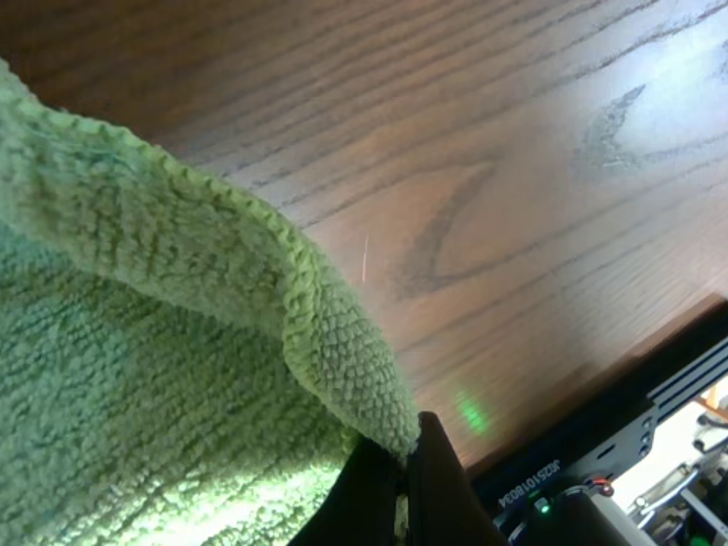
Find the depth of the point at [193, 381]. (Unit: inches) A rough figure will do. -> About 5 in
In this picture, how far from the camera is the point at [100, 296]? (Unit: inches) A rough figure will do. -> About 5 in
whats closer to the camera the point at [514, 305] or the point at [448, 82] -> The point at [448, 82]
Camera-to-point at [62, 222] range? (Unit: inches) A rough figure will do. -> About 3 in
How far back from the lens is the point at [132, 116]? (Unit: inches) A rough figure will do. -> About 5 in
